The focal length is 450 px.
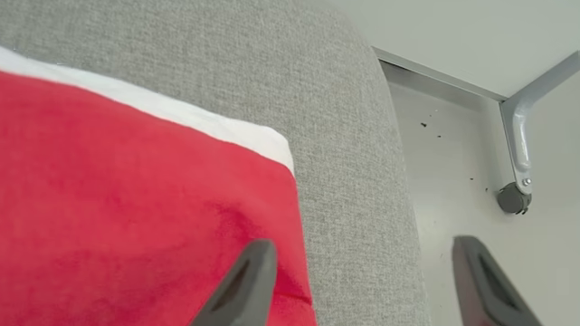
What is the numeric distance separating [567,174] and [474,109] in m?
0.317

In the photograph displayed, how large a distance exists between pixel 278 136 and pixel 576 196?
41.43 inches

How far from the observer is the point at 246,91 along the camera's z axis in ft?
0.694

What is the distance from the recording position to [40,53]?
176 mm

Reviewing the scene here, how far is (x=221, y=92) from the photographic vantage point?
20.4 centimetres

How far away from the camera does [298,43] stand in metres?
0.242

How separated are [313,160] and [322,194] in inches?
0.67

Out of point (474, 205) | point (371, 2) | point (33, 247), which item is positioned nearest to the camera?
point (33, 247)

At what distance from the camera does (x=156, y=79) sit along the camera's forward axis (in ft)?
0.633

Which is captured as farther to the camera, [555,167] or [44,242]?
[555,167]

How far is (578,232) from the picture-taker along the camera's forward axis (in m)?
0.946

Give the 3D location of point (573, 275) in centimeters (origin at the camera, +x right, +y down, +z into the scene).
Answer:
(62.7, 24.6, 89.4)

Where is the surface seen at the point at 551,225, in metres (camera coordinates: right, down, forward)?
(0.574, 0.135, 0.907)

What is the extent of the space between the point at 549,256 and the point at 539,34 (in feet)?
1.553

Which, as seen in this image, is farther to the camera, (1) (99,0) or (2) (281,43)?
(2) (281,43)

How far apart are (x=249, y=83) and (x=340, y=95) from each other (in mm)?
54

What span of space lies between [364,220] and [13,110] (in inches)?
5.70

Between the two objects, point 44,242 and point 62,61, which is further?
point 62,61

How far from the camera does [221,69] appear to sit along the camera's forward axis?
21.0cm

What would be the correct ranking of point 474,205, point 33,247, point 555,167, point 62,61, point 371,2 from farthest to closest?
point 555,167 → point 474,205 → point 371,2 → point 62,61 → point 33,247

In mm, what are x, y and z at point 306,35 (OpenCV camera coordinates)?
(10, -68, 247)

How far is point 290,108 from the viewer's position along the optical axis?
221 mm

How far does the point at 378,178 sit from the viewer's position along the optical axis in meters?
0.230
